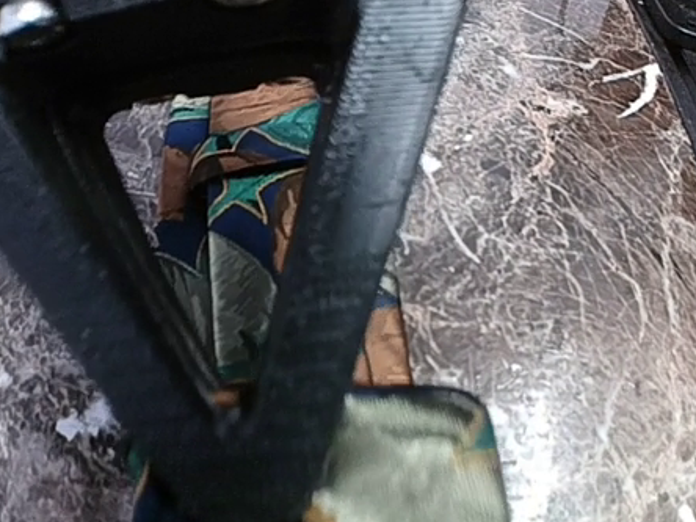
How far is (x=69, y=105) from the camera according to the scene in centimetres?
6.1

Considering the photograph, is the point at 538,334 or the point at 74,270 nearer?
the point at 74,270

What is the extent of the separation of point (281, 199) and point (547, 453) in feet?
0.277

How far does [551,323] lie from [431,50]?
0.100 m

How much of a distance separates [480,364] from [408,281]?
0.028 meters

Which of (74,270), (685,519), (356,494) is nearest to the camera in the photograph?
(74,270)

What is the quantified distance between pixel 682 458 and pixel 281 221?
0.113 metres

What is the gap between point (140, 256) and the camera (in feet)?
0.212

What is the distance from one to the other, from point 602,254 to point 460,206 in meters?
0.044

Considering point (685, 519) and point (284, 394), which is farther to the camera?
point (685, 519)

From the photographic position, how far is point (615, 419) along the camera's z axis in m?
0.115

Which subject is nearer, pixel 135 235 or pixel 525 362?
pixel 135 235

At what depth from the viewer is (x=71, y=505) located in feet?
0.323

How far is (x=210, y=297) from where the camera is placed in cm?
11.5

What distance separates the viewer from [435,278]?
0.136 metres

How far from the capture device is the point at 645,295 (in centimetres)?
13.5

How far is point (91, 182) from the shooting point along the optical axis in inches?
2.39

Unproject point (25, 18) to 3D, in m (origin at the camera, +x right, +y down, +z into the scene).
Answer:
(-0.028, -0.023, 0.039)

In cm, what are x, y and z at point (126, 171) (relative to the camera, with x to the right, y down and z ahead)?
(-6.8, -2.9, 15.6)

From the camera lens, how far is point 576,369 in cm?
12.2

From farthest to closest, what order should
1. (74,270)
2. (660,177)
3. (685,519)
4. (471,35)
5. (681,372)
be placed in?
1. (471,35)
2. (660,177)
3. (681,372)
4. (685,519)
5. (74,270)

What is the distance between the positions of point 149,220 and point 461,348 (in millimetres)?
91

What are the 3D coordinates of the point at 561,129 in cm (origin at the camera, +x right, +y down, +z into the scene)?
(7.4, -4.6, 17.3)
